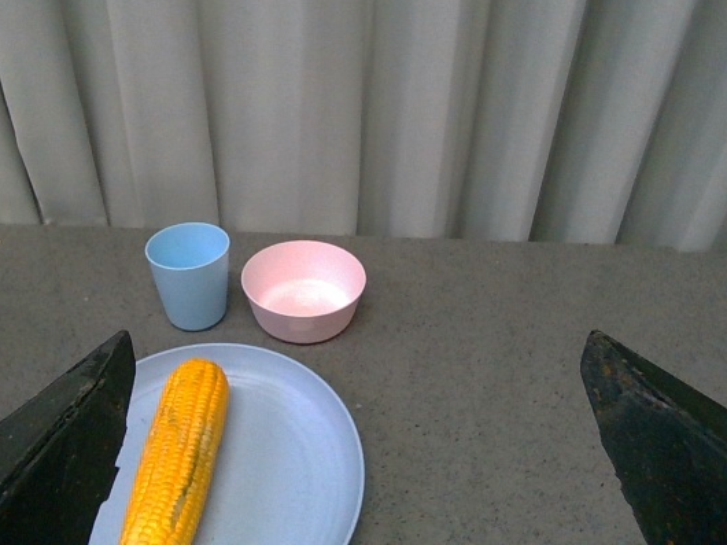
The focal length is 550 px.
To centre the corn in a zoomed-in view, which direction should the image itself be dragged, left or right?
Right
Which way does the corn travel if it's shoved outward, away from the photo's middle, left or right?
Left
